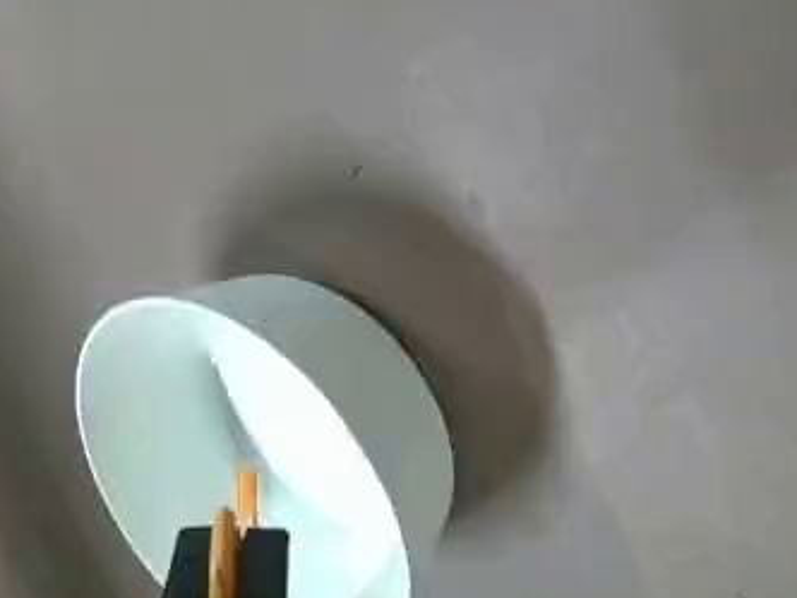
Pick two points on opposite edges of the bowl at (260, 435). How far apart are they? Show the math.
Actual size: about 11.4 cm
Opposite edges: (74, 373), (448, 511)
Size in the image = sqrt((448 - 74)^2 + (511 - 373)^2) = 399 px
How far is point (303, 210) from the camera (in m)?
0.256
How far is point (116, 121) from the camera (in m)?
0.292
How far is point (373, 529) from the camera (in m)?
0.266
